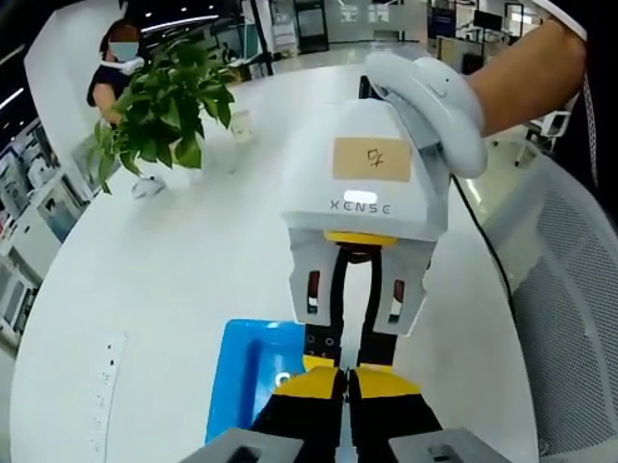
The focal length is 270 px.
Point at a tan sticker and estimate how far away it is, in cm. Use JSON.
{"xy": [359, 157], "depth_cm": 8.4}
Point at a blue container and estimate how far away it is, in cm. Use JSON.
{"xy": [259, 351], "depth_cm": 28.7}
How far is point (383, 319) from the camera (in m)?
0.150
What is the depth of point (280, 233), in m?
0.416
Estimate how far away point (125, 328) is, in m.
0.313
